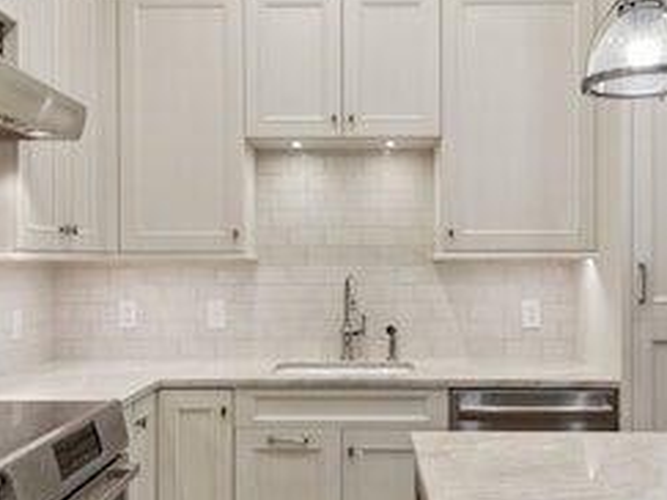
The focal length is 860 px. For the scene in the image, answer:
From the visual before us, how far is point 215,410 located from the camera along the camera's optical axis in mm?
3170

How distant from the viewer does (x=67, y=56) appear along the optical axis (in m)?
3.07

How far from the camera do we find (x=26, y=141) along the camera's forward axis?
270 centimetres

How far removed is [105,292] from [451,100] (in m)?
1.68

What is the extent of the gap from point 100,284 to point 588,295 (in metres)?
2.07

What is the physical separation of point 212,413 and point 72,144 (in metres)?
1.10

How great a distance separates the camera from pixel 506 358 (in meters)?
3.67

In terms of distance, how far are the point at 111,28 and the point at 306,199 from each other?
105cm

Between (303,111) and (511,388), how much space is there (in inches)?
53.1

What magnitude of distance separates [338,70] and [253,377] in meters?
1.25

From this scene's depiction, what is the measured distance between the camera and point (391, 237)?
3738 millimetres

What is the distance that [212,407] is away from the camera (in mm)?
3168

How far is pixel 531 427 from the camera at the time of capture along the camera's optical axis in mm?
3080

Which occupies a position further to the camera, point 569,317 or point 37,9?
point 569,317

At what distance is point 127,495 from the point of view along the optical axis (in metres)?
2.71

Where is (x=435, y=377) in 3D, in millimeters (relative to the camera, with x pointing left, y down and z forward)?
(-376, 473, 3169)

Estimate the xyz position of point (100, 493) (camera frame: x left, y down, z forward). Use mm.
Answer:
(609, 636, 2252)

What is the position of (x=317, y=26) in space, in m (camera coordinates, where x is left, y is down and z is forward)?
(0.06, -0.89, 3.44)

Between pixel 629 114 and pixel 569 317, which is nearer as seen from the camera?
pixel 629 114

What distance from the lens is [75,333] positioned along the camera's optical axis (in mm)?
3732
